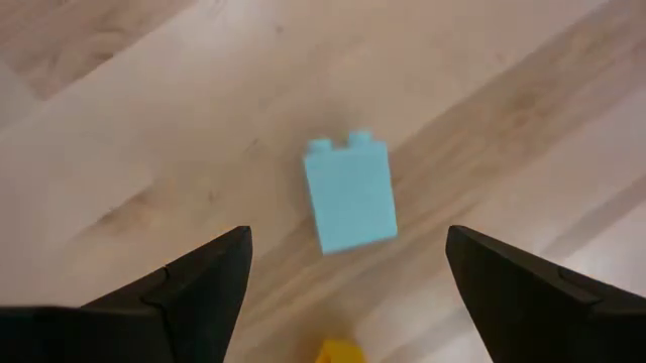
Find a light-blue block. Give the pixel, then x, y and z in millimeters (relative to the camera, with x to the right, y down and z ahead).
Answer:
(349, 197), at (9, 5, 125)

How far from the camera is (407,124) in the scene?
14.6cm

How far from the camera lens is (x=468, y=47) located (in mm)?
143

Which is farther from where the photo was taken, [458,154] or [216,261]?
[458,154]

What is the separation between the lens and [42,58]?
0.379ft

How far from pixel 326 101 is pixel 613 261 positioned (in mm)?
191

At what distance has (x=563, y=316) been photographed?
0.205 feet

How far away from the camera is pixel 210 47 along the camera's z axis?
12.4cm

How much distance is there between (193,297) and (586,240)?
0.207 metres

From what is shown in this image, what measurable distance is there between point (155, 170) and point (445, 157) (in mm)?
127

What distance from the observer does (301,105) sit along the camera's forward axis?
13.6 cm

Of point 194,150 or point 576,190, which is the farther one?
point 576,190

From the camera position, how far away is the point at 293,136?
138 mm

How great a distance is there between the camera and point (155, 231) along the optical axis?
13.7 centimetres

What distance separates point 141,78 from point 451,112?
0.130m

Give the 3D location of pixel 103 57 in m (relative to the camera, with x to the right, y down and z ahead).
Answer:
(-0.081, -0.047, 0.119)

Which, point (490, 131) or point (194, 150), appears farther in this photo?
point (490, 131)

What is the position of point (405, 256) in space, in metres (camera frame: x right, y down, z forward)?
(0.040, 0.036, 0.162)
